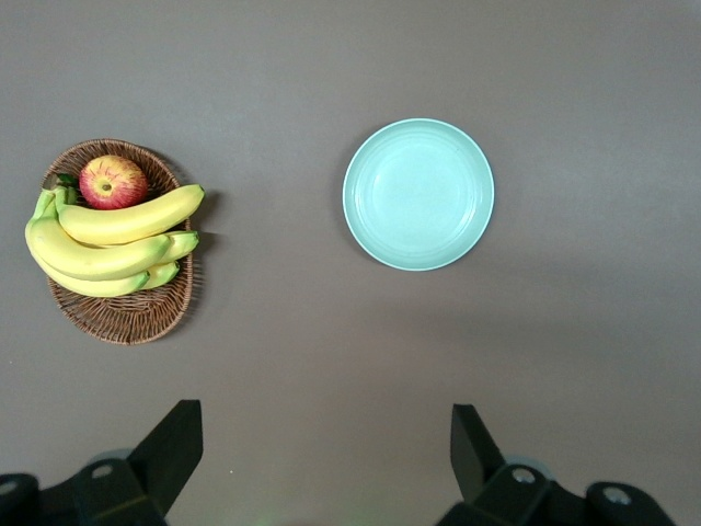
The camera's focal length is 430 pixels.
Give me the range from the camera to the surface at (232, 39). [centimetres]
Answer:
About 55.0 cm
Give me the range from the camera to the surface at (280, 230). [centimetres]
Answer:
About 59.5 cm
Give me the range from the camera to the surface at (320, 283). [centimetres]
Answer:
About 60.8 cm
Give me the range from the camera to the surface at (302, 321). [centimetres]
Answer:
About 61.9 cm
